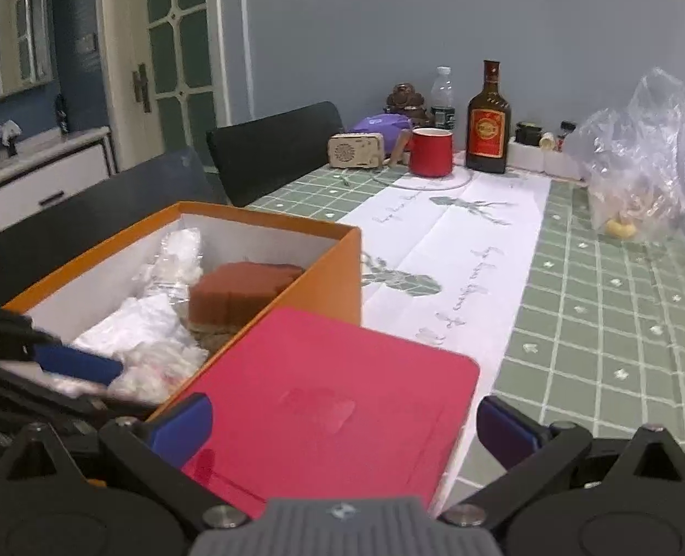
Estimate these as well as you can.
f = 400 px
Along the optical axis, what's the offset from the surface at (x=342, y=243) to the surface at (x=409, y=269)? I need it in centimeters. A rough figure will do. Leave out the unit. -> 20
i need the depth for the surface at (x=312, y=92)
I need it in centimeters. A rough figure will do. Leave out the unit. -> 115
How long would a straight line from the surface at (x=331, y=120) to the surface at (x=55, y=116) be? I need it in centimeters. A rough figure will do. Leave out the unit. -> 187
camera to the surface at (x=55, y=116) distance pls
I need it in centimeters. A rough figure will do. Leave out the unit. -> 178
closer one? the surface at (x=331, y=120) / the surface at (x=58, y=327) -> surface at (x=58, y=327)
If you stretched a string from the surface at (x=342, y=243) straight to the surface at (x=409, y=269), how long would it be? I need it in centimeters. A rough figure will do. Leave out the unit. -> 21
what is distance of the surface at (x=197, y=130) to the camera
I need it in centimeters. A rough figure will do. Leave out the unit. -> 161
